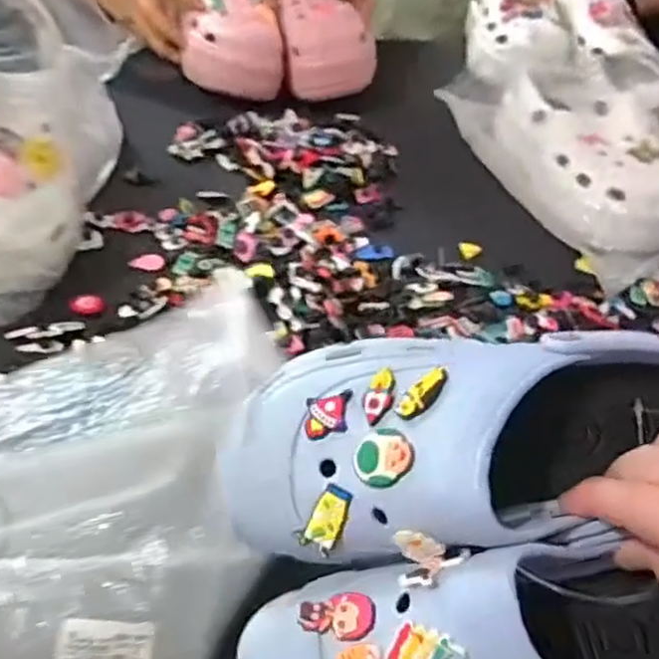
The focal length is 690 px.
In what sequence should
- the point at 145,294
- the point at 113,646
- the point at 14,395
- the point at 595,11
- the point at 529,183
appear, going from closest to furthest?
the point at 113,646
the point at 14,395
the point at 145,294
the point at 529,183
the point at 595,11

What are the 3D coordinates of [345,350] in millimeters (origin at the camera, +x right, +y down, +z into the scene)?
(8, 13, 352)

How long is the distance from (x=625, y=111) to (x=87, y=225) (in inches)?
22.34

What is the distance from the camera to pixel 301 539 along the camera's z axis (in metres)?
0.312

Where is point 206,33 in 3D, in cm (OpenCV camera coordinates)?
(-14.3, -33.5, 86.8)

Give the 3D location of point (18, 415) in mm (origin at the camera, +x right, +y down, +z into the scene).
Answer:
(-141, 41, 313)

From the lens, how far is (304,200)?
2.423ft

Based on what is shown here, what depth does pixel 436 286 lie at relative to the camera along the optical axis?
0.639 meters

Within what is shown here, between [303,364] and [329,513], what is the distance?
0.079m

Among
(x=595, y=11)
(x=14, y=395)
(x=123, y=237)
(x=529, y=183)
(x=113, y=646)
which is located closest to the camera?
(x=113, y=646)

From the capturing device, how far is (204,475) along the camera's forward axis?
0.321 meters

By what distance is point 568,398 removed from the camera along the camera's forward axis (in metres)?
0.350

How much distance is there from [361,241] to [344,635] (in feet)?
1.529

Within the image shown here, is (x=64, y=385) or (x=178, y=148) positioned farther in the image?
(x=178, y=148)

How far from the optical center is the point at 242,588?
0.348 meters

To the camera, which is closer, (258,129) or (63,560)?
(63,560)

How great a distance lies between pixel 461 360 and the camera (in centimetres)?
32.1

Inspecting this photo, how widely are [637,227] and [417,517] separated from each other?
19.64 inches

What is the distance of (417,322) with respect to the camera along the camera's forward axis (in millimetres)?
600

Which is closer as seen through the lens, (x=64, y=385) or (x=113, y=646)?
(x=113, y=646)

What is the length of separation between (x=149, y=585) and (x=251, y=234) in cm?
41.5

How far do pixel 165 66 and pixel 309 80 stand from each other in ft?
0.607

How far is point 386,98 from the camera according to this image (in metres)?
1.066
